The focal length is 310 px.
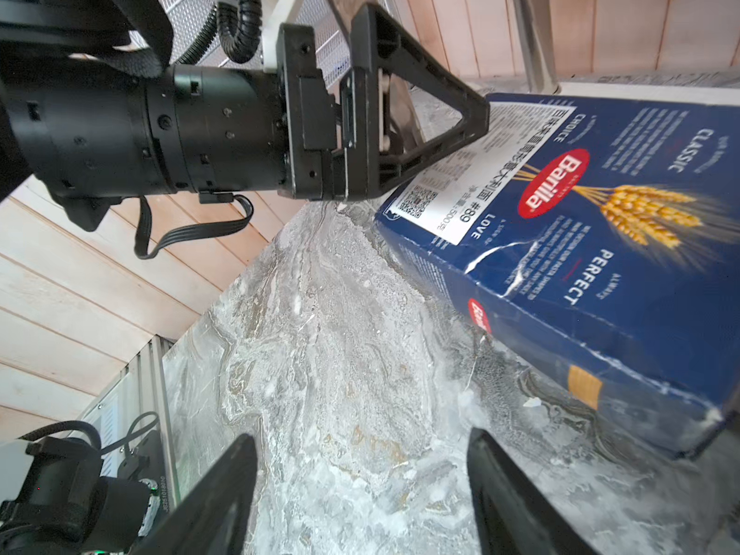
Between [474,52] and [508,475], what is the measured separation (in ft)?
2.107

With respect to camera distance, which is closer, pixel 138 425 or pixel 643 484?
pixel 643 484

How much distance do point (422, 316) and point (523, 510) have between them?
10.54 inches

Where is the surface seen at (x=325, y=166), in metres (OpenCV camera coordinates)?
(-0.020, -0.045, 0.133)

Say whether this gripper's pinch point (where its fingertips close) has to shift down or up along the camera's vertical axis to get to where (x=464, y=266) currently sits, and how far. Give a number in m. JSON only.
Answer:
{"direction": "up", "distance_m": 0.055}

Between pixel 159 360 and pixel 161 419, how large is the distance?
0.418ft

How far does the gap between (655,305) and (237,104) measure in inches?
7.57

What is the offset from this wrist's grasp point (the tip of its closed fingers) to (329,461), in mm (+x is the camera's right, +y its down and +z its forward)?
(-34, 115, 201)

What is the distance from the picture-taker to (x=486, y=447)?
8.5 centimetres

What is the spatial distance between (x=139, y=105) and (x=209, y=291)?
22.27 inches

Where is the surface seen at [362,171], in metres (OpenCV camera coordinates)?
(-0.003, -0.040, 0.123)

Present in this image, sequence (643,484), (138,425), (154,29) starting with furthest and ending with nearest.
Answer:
(138,425)
(643,484)
(154,29)

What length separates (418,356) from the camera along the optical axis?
311 millimetres

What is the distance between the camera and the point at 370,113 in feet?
0.386

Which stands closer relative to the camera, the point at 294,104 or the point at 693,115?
the point at 294,104

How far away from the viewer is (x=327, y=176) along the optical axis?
13.5 centimetres

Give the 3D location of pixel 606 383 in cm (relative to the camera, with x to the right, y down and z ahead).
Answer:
(9.9, 4.2, 13.6)

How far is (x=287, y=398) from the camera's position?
360mm

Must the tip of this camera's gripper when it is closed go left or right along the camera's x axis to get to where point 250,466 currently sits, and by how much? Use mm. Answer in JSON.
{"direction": "left", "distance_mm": 28}

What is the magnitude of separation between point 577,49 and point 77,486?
75.2cm

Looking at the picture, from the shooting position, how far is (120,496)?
32.4 cm

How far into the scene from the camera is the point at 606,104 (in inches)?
7.44

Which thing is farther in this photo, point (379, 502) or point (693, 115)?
point (379, 502)

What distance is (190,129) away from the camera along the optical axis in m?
0.130

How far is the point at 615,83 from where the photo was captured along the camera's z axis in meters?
0.378

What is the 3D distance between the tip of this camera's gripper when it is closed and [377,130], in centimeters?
10.6

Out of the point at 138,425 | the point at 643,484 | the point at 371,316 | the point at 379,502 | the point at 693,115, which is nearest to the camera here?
the point at 693,115
